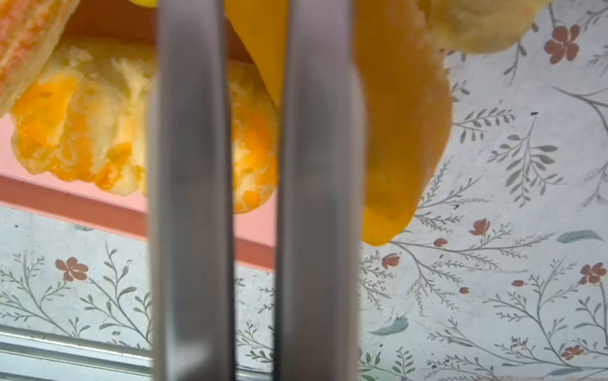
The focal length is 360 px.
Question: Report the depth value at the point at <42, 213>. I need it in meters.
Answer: Depth: 0.170 m.

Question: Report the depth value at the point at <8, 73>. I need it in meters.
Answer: Depth: 0.095 m.

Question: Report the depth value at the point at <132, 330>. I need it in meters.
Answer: Depth: 0.241 m.

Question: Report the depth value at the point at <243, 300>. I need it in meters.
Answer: Depth: 0.243 m.

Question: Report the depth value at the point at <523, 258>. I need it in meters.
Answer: Depth: 0.264 m.

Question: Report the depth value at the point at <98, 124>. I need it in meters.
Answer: Depth: 0.119 m.

